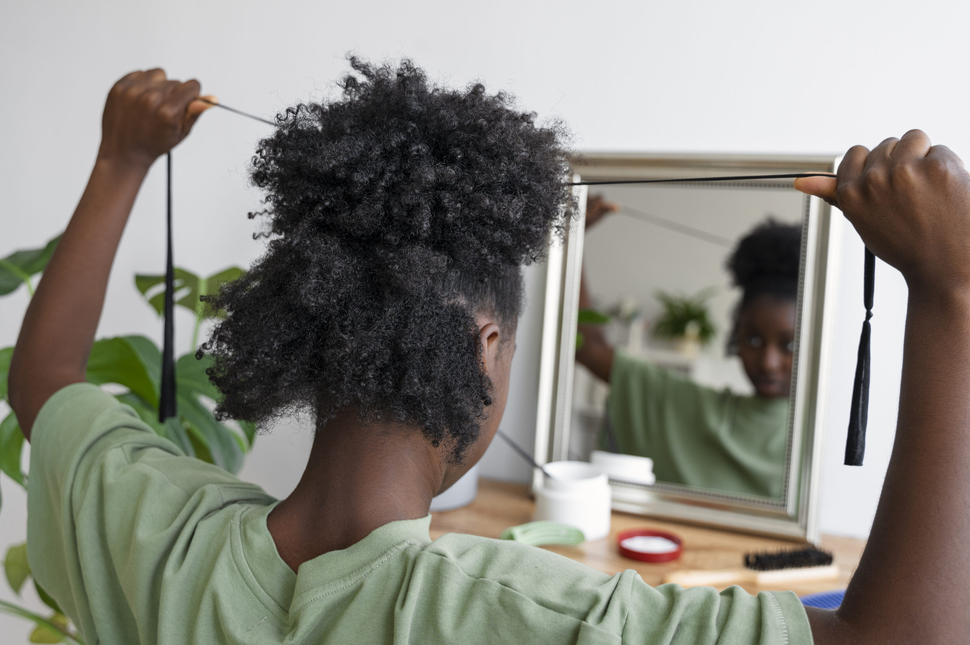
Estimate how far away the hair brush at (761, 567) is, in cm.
97.4
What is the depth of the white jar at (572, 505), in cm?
107.9
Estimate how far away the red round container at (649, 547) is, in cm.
102.5
